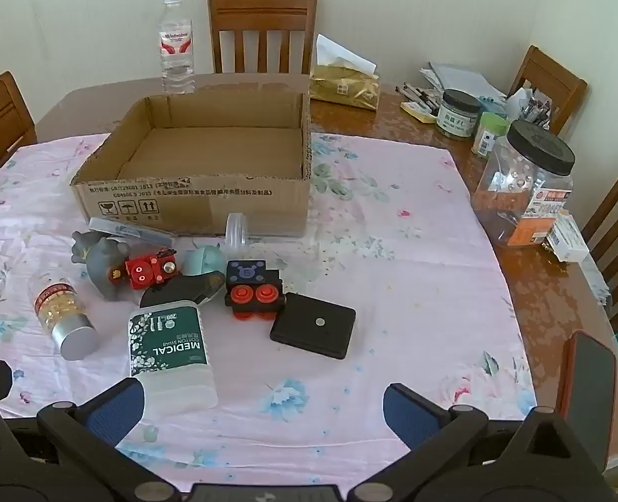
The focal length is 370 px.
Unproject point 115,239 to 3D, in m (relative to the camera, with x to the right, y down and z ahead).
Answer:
(-0.192, -0.016, 0.338)

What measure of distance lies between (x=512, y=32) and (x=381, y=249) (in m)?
1.504

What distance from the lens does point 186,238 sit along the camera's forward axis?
396 millimetres

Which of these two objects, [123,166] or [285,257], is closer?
[285,257]

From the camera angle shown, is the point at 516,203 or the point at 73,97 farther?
the point at 73,97

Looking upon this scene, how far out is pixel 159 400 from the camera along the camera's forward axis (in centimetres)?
24.3

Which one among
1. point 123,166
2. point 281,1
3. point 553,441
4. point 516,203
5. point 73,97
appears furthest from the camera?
point 281,1

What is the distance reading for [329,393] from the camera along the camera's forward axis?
0.288m

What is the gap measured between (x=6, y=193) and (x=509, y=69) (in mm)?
1814

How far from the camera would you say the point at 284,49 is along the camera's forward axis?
49.85 inches

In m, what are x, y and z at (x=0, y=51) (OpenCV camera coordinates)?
(-1.336, -0.991, 1.071)

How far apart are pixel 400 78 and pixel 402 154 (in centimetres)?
107.4

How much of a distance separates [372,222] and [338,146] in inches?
6.90

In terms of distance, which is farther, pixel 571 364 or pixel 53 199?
pixel 53 199

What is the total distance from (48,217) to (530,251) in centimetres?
64.0

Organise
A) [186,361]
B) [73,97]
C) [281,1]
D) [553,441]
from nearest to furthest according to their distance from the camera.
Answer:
[553,441] < [186,361] < [73,97] < [281,1]

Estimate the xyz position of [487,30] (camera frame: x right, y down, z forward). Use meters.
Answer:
(0.774, -0.947, 1.237)

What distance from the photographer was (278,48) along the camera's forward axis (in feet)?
4.163

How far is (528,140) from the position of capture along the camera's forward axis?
0.359 m

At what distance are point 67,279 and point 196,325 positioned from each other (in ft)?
0.605

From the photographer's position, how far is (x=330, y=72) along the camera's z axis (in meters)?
0.655

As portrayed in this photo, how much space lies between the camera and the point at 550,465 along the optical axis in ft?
0.177

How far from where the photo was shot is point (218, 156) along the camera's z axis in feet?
1.631
